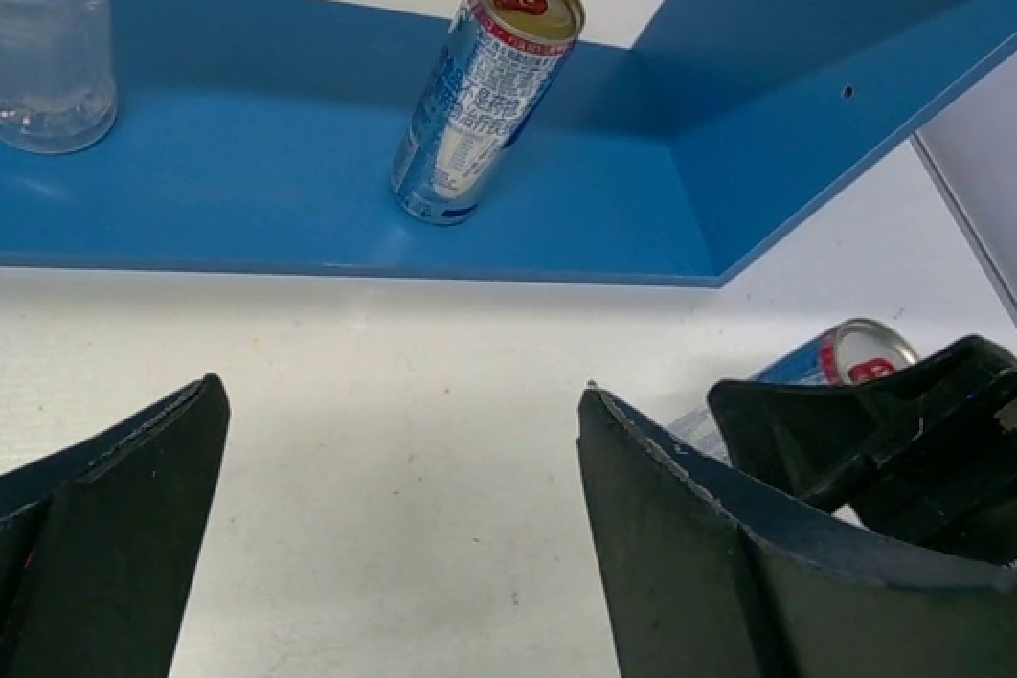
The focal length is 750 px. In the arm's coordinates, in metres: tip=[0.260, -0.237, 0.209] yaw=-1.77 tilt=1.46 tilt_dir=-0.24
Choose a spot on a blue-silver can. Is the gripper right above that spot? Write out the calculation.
Blue-silver can: pixel (516, 29)
Where the gripper would land: (247, 596)
Offset right in the image ≈ 0.057 m
Offset up in the image ≈ 0.199 m
Image right, in the arm's axes = (cos(yaw), sin(yaw)) = (cos(-1.77), sin(-1.77)) = (-0.198, -0.980)
Image up, in the arm's axes = (-sin(yaw), cos(yaw)) = (0.980, -0.198)
Move = offset right × image right + offset up × image up = 0.057 × (-0.198, -0.980) + 0.199 × (0.980, -0.198) = (0.184, -0.095) m
Goal = tip + move = (0.260, -0.237) + (0.184, -0.095) = (0.444, -0.332) m
Distance to move = √(0.184² + (-0.095)²) = 0.207 m
Lined up (within 0.02 m)? 0.207 ≥ 0.02, so no
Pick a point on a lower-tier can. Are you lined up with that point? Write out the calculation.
Lower-tier can: pixel (860, 351)
Where the gripper would land: (247, 596)
Offset right in the image ≈ 0.197 m
Offset up in the image ≈ 0.079 m
Image right, in the arm's axes = (cos(yaw), sin(yaw)) = (cos(-1.77), sin(-1.77)) = (-0.198, -0.980)
Image up, in the arm's axes = (-sin(yaw), cos(yaw)) = (0.980, -0.198)
Move = offset right × image right + offset up × image up = 0.197 × (-0.198, -0.980) + 0.079 × (0.980, -0.198) = (0.038, -0.209) m
Goal = tip + move = (0.260, -0.237) + (0.038, -0.209) = (0.298, -0.446) m
Distance to move = √(0.038² + (-0.209)²) = 0.212 m
Lined up (within 0.02 m)? 0.212 ≥ 0.02, so no
